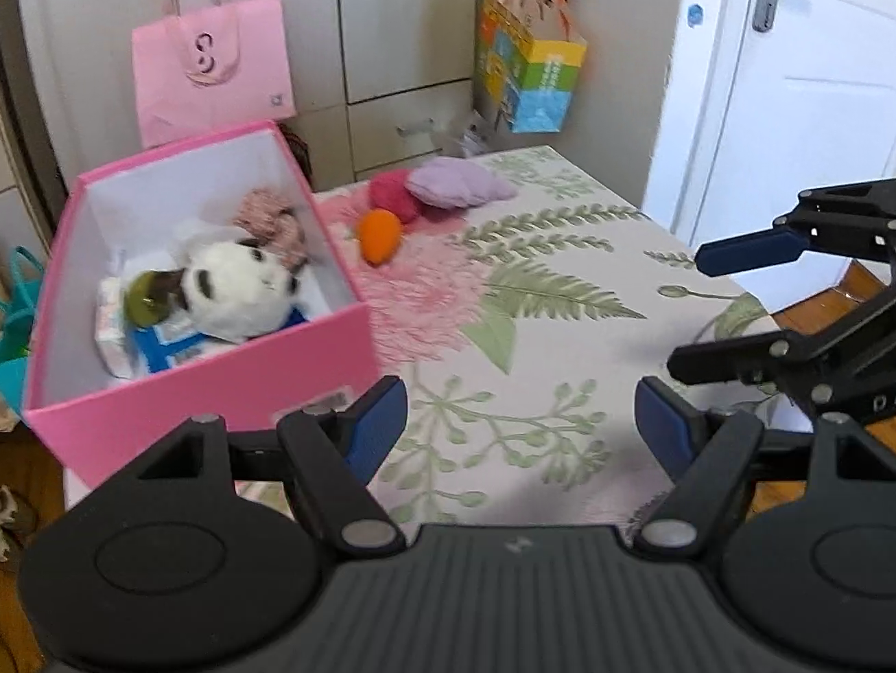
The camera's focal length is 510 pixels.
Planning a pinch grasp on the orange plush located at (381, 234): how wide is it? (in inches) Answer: 1.7
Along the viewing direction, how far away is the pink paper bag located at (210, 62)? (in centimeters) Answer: 78.9
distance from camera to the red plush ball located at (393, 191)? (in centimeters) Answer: 48.3
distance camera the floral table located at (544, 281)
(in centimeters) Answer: 44.4
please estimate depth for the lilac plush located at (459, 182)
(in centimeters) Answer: 48.9
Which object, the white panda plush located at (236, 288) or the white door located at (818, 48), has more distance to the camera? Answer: white door
